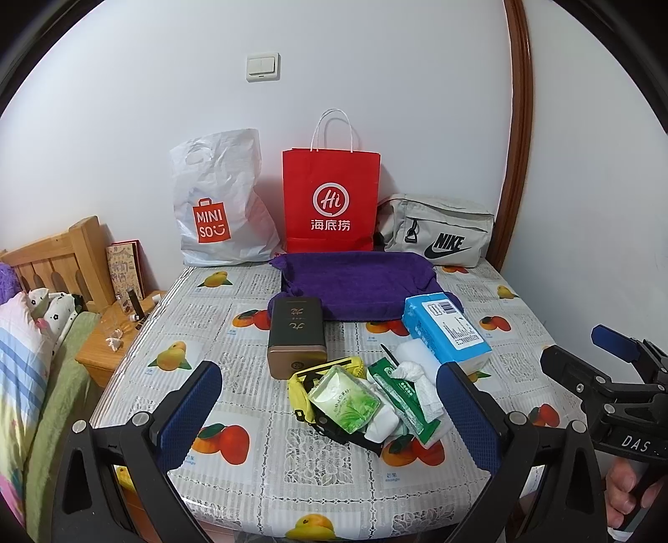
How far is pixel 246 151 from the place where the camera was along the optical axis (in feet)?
1.52

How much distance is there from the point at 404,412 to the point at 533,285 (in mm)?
687

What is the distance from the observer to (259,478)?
227mm

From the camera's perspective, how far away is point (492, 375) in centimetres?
35.8

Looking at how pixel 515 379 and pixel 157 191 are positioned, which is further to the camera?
pixel 157 191

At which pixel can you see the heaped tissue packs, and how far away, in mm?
[375,403], 278 mm

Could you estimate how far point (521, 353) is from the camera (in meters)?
0.40

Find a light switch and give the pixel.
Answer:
(262,67)

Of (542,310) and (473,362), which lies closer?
(473,362)

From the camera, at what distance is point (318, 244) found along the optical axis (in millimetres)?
648

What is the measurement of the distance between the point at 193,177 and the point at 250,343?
1.217 feet

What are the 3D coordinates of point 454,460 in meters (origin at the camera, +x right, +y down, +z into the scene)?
(0.161, 0.219, 0.248)

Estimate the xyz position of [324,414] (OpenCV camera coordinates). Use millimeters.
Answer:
(-7, 156, 294)

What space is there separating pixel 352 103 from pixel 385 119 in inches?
4.07

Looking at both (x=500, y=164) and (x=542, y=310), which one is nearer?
(x=542, y=310)

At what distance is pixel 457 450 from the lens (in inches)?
10.23

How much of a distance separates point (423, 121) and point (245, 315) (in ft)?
2.26

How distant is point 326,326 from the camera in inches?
17.98

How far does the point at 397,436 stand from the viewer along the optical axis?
11.22 inches

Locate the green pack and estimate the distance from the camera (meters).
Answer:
[344, 401], 0.277 meters
